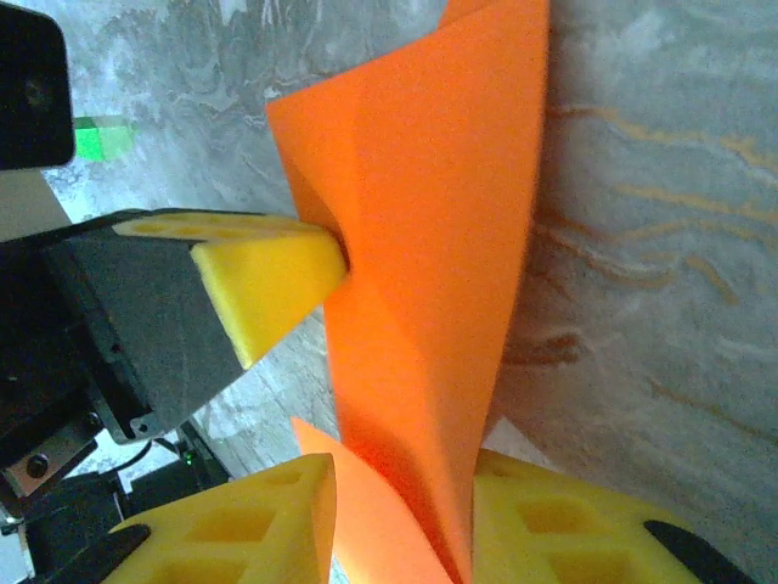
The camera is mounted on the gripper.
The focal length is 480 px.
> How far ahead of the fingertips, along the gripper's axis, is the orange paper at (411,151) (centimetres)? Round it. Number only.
4
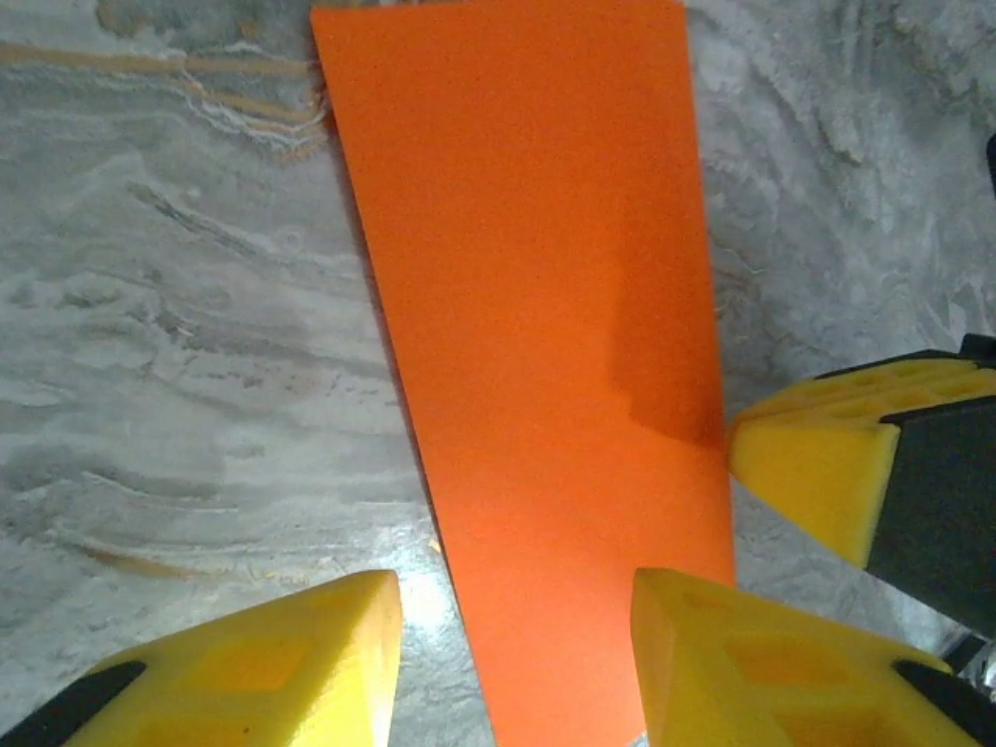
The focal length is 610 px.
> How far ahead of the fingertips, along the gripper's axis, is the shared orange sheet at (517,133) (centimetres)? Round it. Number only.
8
